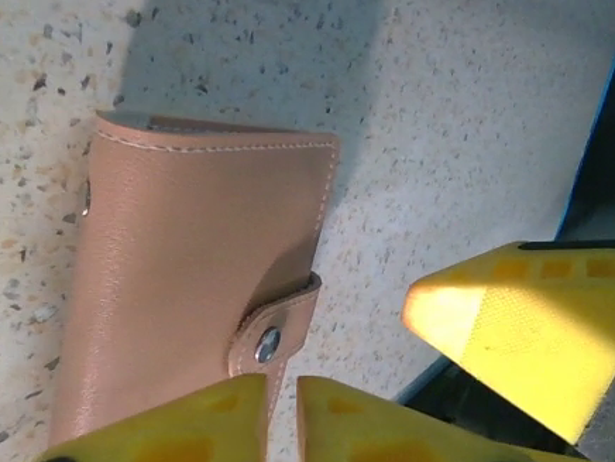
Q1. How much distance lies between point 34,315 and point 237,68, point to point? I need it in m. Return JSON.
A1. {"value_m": 0.072}

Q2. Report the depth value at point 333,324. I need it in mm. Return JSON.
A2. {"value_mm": 225}

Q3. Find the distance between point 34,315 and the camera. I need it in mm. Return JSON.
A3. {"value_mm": 110}

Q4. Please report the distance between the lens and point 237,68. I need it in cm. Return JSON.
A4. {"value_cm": 13.2}

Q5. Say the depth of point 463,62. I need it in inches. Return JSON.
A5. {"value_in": 9.5}

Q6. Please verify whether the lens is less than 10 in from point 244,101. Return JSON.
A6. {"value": true}

